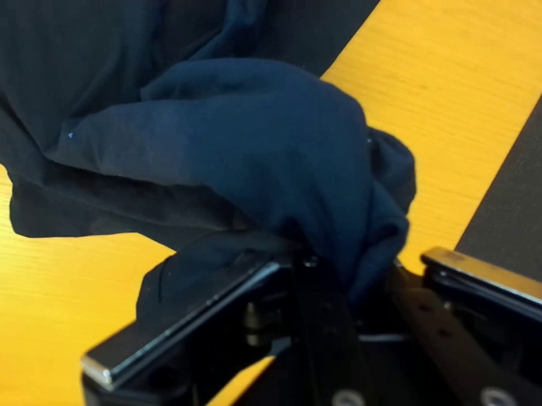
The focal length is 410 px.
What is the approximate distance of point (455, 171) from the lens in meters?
0.413

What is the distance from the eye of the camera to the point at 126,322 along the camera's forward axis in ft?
1.323

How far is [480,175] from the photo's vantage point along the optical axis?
422 mm

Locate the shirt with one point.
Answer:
(252,136)

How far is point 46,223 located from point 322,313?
0.286 meters

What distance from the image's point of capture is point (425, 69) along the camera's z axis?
364mm

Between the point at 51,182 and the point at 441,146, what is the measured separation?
0.337 meters

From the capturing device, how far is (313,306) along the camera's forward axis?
0.334 ft

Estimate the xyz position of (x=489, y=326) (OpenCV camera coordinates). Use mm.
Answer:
(61, 35, 119)

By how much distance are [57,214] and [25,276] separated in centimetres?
9.7

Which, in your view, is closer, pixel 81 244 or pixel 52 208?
pixel 52 208

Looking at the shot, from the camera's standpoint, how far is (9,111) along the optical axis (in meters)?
0.279

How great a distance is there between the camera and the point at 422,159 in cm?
40.0

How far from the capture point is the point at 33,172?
286 mm

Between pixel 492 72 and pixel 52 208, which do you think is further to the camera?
pixel 492 72

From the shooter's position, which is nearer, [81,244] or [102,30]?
[102,30]

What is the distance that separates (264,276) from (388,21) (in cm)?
29.3

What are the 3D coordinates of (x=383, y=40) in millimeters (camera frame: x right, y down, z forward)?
(92, -134, 346)
